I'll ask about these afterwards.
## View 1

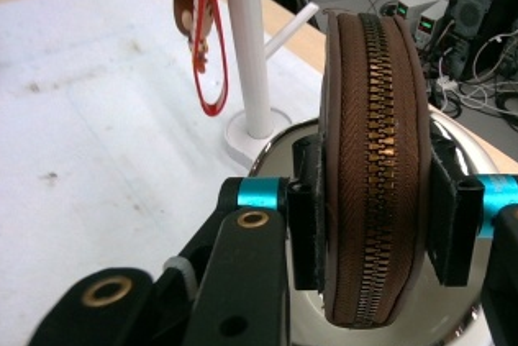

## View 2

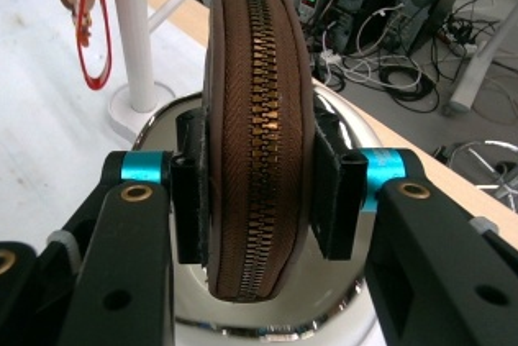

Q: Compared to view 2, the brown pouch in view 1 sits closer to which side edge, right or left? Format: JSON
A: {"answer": "right"}
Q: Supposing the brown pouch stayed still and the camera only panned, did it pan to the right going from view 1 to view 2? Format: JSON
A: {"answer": "yes"}
